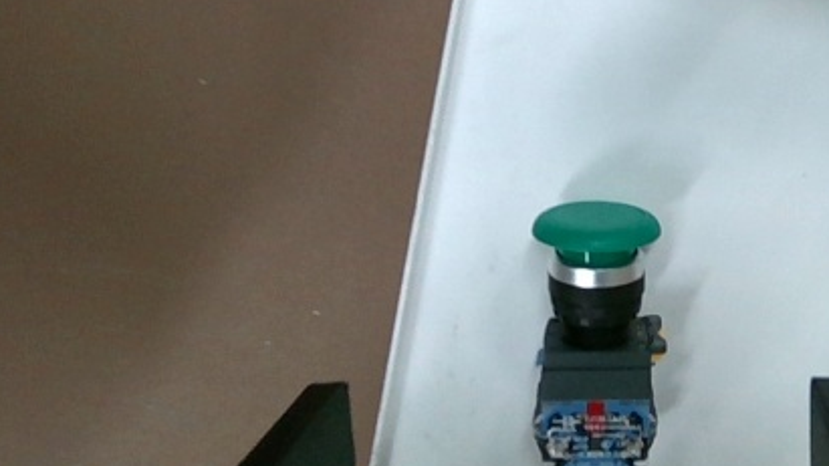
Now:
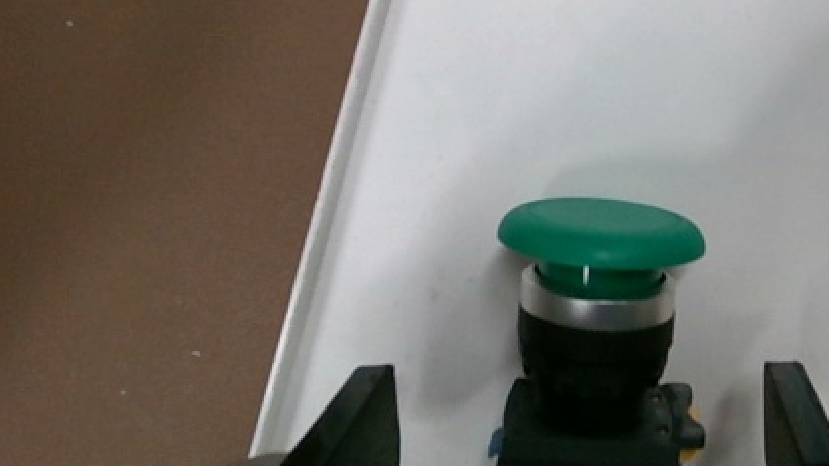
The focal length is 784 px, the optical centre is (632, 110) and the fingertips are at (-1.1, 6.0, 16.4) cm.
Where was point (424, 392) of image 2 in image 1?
[491, 330]
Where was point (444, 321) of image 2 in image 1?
[500, 284]
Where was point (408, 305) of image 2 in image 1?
[477, 276]
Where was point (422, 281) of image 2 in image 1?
[484, 260]
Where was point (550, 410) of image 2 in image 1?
[571, 335]
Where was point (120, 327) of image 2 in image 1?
[259, 297]
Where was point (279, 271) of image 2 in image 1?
[372, 251]
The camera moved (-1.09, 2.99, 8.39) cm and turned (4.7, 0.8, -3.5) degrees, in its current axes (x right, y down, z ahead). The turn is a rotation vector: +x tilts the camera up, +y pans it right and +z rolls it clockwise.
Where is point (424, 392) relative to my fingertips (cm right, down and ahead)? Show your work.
Match in image 1: (491, 330)
Lens distortion: small
Corrected for the turn = (491, 330) rotated by (-4.7, -0.8, 3.5) degrees = (460, 392)
Parallax in x = 460 − 424 = 36 px
Pixels from centre = 460 − 632 = -172 px
Depth = (focal length × move right − pixels from centre × move ahead) / parallax = (784 × (-1.09) − (-172) × 8.39) / 36 = (-854.56 − (-1443.08)) / 36 = 588.52 / 36 = 16.3 cm
Right of the camera = (x − centre x) × depth / focal length = (424 − 632) × 16.3 / 784 = -4.3 cm
Down from the camera = (y − centre y) × depth / focal length = (392 − 110) × 16.3 / 784 = 5.9 cm
From the fingertips = (right, down, depth) − fingertips = (-4.3, 5.9, 16.3) − (-1.1, 6.0, 16.4) = (-3.2, -0.1, -0.1) cm
Would closing now pinch that exact spot? maybe
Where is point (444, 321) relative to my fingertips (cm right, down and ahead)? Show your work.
Match in image 1: (500, 284)
Lens distortion: small
Corrected for the turn = (500, 284) rotated by (-4.7, -0.8, 3.5) degrees = (473, 344)
Parallax in x = 473 − 444 = 29 px
Pixels from centre = 473 − 632 = -159 px
Depth = (focal length × move right − pixels from centre × move ahead) / parallax = (784 × (-1.09) − (-159) × 8.39) / 29 = (-854.56 − (-1334.01)) / 29 = 479.45 / 29 = 16.5 cm
Right of the camera = (x − centre x) × depth / focal length = (444 − 632) × 16.5 / 784 = -4.0 cm
Down from the camera = (y − centre y) × depth / focal length = (321 − 110) × 16.5 / 784 = 4.4 cm
From the fingertips = (right, down, depth) − fingertips = (-4.0, 4.4, 16.5) − (-1.1, 6.0, 16.4) = (-2.9, -1.6, 0.1) cm
Would closing now pinch that exact spot? maybe
